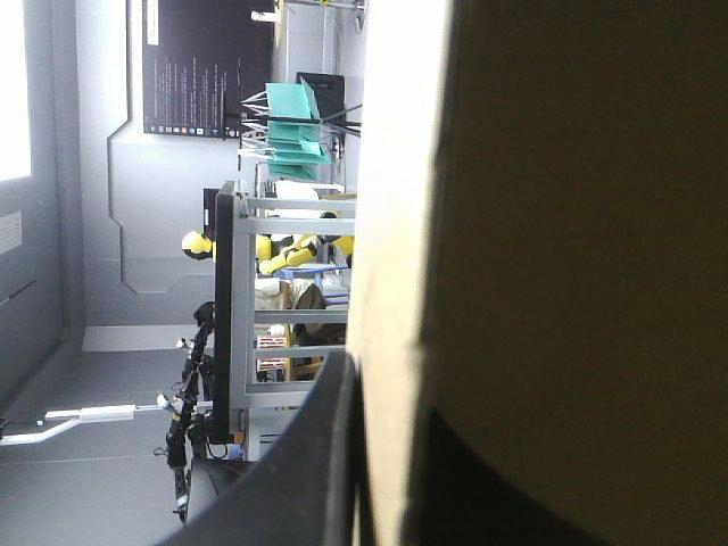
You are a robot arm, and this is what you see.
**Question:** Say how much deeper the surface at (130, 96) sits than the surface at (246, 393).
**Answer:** 3.42 meters

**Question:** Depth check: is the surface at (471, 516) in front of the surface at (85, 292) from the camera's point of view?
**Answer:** yes

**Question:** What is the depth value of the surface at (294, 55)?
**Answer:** 5.24 meters

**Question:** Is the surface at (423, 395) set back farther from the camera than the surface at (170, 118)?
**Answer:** no

